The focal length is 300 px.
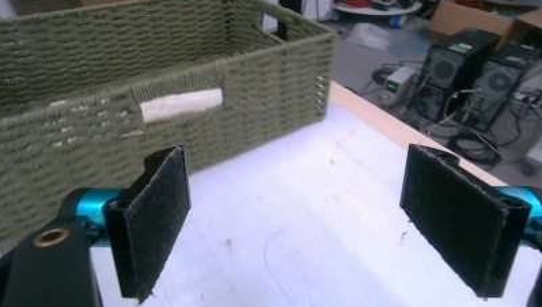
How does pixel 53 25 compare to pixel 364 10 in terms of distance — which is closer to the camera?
pixel 53 25

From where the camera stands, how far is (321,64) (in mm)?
354

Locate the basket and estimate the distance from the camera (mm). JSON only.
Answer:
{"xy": [249, 64], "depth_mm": 299}

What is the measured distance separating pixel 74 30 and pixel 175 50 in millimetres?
149

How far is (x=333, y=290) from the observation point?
0.243 meters

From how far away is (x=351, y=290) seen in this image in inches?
9.57

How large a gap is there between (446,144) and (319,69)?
1.328 meters

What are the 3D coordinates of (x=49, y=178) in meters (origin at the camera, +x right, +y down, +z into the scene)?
(-0.187, 0.021, 0.243)

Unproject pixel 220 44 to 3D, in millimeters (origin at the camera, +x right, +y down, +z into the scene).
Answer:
(-93, -201, 540)

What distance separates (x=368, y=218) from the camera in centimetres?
29.6

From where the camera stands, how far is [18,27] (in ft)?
1.196

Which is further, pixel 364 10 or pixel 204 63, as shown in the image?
pixel 364 10

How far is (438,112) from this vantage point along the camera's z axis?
148.7 centimetres

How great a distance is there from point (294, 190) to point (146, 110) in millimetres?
215

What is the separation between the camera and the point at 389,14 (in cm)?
246.1

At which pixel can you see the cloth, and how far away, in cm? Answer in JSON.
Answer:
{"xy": [182, 103], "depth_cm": 38.5}

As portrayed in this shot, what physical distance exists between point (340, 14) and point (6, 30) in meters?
2.779

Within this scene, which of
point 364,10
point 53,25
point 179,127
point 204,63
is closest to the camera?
point 179,127

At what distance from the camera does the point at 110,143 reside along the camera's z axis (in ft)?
0.847
